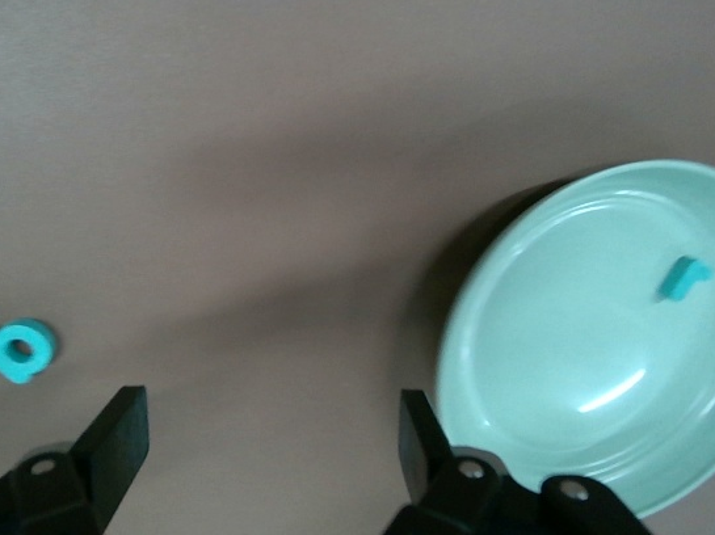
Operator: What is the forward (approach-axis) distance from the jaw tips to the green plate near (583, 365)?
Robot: 10.2 cm from the fingertips.
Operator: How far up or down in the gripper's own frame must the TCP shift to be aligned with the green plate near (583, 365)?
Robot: The gripper should go 2.9 cm down.
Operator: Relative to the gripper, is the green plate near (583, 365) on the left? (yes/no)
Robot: no
